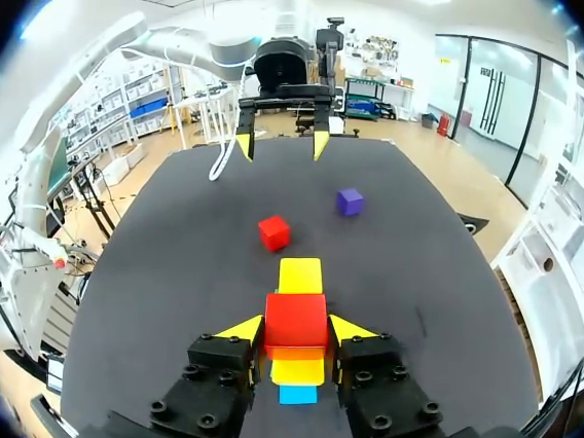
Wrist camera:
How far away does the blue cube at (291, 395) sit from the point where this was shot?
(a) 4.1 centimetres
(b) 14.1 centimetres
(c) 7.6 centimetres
b
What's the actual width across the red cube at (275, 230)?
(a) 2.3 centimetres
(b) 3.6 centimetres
b
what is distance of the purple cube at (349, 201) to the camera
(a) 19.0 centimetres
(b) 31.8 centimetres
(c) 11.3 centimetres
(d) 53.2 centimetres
b
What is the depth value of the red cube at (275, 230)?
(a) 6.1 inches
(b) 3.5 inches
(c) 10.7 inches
c
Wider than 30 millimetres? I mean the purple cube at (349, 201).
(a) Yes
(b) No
a
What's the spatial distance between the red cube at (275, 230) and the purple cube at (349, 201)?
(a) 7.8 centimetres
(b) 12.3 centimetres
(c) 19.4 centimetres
b
